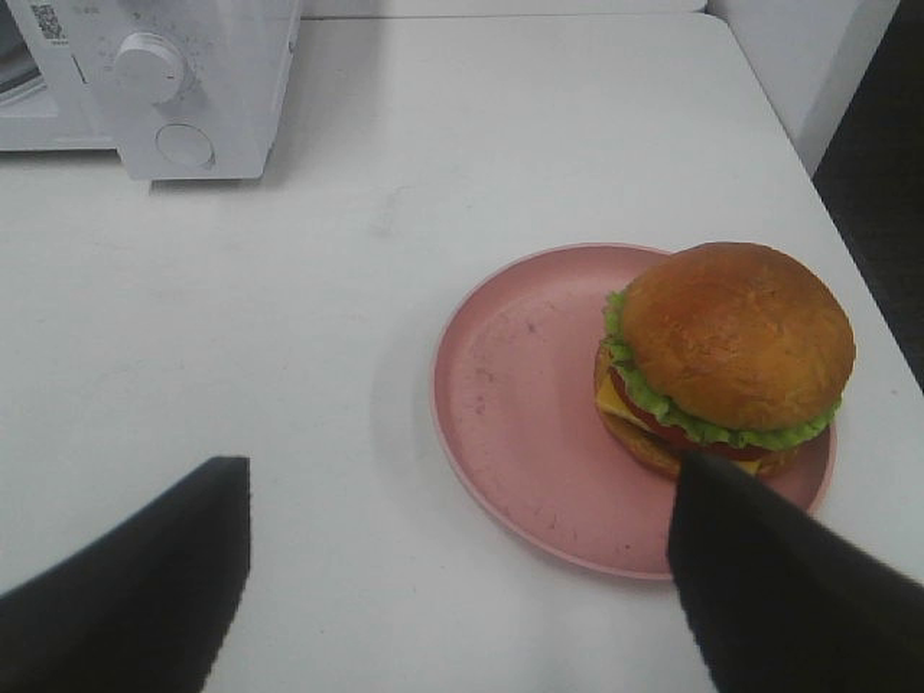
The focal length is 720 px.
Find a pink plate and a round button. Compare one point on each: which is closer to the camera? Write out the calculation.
Pink plate: at (530, 448), depth: about 38.0 cm
Round button: at (149, 65), depth: about 42.3 cm
Depths: 38.0 < 42.3
Closer: pink plate
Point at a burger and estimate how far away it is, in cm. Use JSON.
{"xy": [726, 352], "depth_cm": 30.9}
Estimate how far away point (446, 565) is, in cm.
34.8
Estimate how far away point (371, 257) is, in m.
0.482
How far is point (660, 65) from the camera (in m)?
0.629
